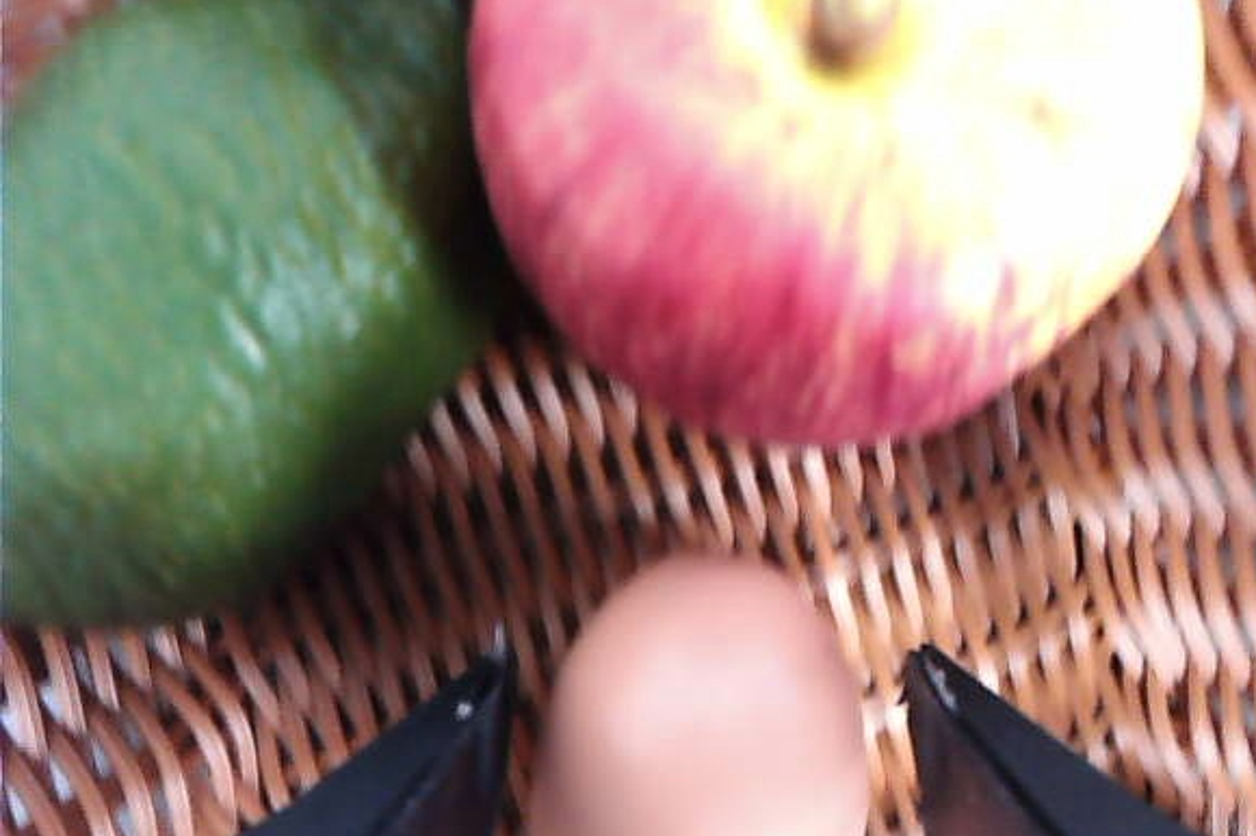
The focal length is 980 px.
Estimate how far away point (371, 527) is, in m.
0.147
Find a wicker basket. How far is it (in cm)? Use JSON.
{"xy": [1127, 553], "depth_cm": 14.1}
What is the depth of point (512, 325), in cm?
14.4
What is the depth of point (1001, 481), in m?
0.150
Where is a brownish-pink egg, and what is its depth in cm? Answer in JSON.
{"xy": [700, 769], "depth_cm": 11.1}
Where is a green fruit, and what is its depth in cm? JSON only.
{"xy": [198, 295], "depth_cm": 9.3}
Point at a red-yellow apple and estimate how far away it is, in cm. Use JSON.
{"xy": [832, 152], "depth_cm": 7.7}
